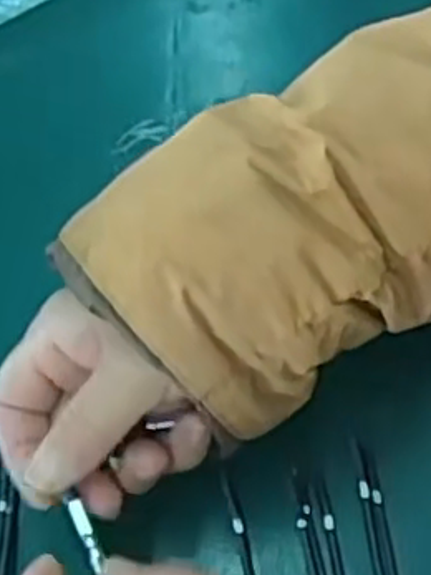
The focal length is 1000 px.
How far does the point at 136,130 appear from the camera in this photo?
1.654 feet

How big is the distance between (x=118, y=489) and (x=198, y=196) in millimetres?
111

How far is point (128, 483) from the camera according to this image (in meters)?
0.363

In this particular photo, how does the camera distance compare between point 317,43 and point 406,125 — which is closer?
point 406,125

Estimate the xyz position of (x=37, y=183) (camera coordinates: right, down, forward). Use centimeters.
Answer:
(-9.2, -5.4, 51.1)

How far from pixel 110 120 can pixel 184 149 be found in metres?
0.171

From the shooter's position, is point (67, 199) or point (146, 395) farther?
point (67, 199)

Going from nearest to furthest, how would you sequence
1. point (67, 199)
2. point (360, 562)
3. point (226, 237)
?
point (226, 237) < point (360, 562) < point (67, 199)

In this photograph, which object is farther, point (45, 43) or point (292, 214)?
point (45, 43)

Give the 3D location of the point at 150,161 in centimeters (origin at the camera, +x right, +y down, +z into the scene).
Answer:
(-2.3, -4.5, 35.0)

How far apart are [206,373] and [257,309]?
0.088ft

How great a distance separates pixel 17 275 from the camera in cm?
51.8

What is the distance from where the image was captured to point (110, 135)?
1.652ft

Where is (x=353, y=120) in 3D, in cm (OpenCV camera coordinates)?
(4.6, -5.6, 32.9)

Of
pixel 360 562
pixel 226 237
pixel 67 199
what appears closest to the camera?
pixel 226 237

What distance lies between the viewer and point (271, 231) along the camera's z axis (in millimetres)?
316

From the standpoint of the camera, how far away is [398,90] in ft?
1.103

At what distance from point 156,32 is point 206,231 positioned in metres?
0.250

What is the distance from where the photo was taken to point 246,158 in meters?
0.327

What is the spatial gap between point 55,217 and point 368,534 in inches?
8.77

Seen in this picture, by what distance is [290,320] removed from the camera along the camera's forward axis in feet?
1.071

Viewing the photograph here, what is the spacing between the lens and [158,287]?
0.315m
